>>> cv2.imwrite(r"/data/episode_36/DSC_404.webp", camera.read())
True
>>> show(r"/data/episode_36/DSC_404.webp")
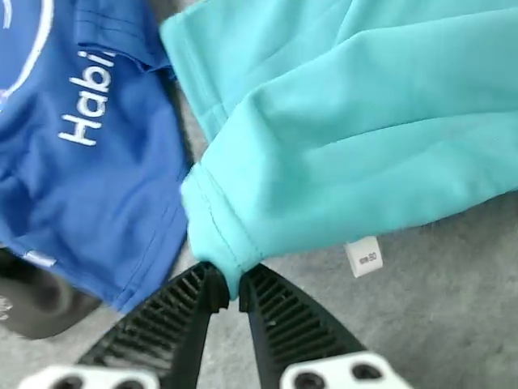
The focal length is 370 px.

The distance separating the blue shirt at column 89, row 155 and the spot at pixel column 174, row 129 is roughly 54 mm.
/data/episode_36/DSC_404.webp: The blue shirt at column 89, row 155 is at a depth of 229 mm.
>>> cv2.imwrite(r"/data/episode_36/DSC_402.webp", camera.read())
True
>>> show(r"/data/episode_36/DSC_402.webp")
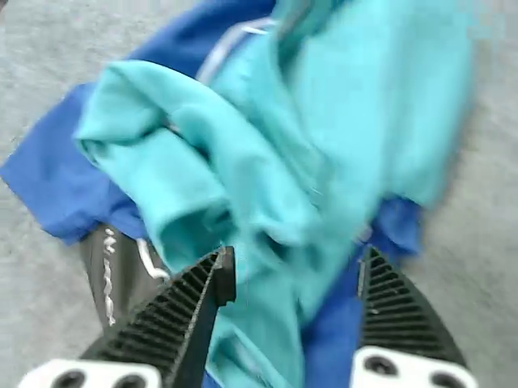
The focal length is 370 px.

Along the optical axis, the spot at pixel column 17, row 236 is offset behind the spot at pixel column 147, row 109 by 52 mm.
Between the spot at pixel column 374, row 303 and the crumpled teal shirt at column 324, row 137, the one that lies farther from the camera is the crumpled teal shirt at column 324, row 137.
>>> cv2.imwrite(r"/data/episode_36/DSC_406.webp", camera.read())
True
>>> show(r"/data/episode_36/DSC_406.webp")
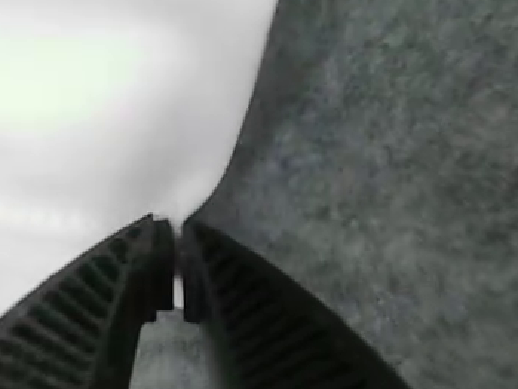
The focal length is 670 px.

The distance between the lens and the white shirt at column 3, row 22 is 110 mm.
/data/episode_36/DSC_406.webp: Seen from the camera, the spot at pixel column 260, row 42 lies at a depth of 115 mm.
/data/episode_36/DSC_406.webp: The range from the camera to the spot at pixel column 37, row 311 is 100 mm.
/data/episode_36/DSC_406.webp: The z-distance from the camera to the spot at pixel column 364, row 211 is 132 mm.
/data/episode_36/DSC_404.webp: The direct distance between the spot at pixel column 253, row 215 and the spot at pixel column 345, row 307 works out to 114 mm.
